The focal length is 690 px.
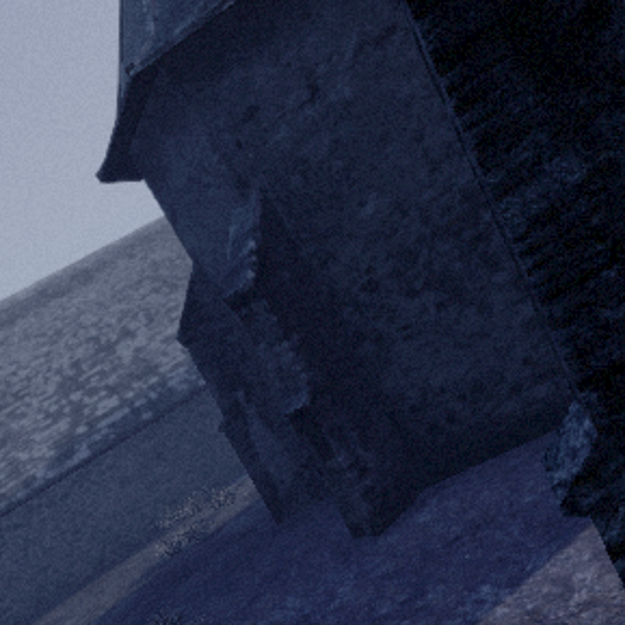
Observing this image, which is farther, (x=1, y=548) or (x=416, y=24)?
(x=1, y=548)

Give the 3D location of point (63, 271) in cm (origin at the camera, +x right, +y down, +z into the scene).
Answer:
(-939, -134, 2617)

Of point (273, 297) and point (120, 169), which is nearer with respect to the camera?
point (273, 297)

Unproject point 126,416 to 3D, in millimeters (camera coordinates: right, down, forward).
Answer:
(-5514, 3135, 19827)

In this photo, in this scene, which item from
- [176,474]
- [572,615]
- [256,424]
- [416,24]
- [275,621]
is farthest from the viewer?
[176,474]

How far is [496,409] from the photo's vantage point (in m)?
10.4

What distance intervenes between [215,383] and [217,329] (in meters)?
1.01

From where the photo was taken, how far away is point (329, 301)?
10644 mm

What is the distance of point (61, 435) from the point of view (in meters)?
19.4

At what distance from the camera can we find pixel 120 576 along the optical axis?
15925 millimetres

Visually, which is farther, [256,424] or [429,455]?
[256,424]

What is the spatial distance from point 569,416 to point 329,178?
7.53 m

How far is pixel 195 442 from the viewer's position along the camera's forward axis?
20270 millimetres

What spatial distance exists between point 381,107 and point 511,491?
541 cm

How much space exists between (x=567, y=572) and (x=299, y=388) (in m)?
4.63

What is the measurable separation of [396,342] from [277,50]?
430cm

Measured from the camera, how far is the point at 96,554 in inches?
718

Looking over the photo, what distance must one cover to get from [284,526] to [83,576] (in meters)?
8.58

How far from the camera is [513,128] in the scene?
279cm

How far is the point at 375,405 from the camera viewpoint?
418 inches

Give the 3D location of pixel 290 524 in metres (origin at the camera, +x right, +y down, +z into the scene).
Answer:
(-0.42, 4.06, 12.60)

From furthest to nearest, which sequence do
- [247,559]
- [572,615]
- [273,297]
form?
[247,559] > [273,297] > [572,615]

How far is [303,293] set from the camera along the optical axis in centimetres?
1049
